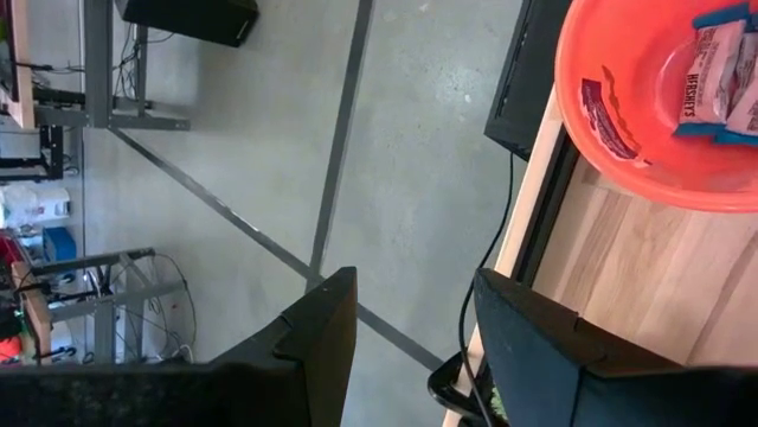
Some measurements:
How far is it, along the gripper's heading, from the fingertips to the round orange plastic basket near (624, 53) (centimeters)? Digits only. 20.8
Check the wrist cam and decide if the hand goes up or down to aim at the round orange plastic basket. up
You're trying to reach the round orange plastic basket. Move left or right? right
